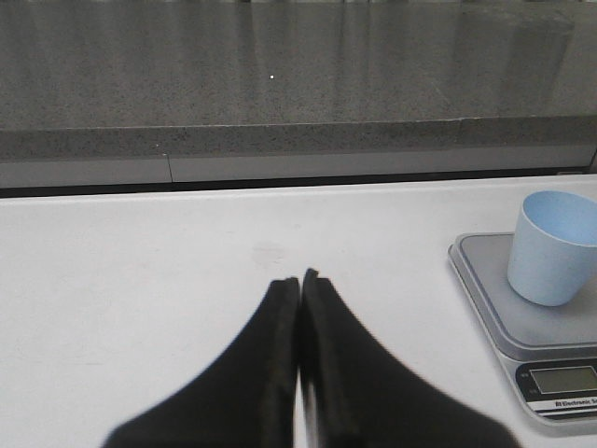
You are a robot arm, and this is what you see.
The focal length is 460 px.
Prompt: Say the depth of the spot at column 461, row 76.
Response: About 69.9 cm.

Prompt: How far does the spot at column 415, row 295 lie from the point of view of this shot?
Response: About 46.7 cm.

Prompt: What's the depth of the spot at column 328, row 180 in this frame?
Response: About 63.1 cm.

